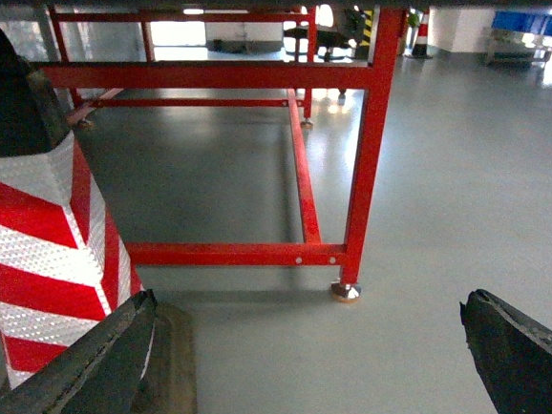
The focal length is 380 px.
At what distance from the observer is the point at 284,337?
0.881 m

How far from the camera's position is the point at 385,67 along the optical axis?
0.686 metres

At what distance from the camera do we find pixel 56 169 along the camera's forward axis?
1.624 ft

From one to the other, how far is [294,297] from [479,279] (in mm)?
529

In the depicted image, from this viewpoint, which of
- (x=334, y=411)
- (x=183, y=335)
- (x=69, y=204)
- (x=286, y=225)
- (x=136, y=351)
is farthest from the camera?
(x=286, y=225)

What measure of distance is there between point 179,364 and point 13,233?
422 mm

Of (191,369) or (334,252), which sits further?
(334,252)

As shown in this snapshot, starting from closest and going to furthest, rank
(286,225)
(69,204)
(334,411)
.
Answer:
(69,204) → (334,411) → (286,225)

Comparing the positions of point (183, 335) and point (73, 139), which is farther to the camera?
point (183, 335)

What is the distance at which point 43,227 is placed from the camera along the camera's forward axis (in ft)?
1.663

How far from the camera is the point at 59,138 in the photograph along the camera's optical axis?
0.516 meters

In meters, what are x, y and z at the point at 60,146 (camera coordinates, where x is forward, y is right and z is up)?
(0.517, -0.292, 0.082)

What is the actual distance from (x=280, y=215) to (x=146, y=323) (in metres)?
1.247

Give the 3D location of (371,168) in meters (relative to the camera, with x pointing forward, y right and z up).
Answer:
(0.791, 0.194, 0.079)

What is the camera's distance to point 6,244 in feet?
1.657

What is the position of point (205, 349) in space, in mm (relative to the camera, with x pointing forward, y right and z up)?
(841, -156, -318)

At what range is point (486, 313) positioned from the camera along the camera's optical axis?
3.59 inches

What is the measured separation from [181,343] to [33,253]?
0.403 meters

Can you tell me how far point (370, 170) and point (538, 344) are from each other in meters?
0.735

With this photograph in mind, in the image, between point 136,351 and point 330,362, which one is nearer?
point 136,351

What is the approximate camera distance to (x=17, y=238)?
506mm

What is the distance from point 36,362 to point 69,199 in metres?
0.275

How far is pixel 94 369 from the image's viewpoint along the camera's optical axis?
6.9 cm
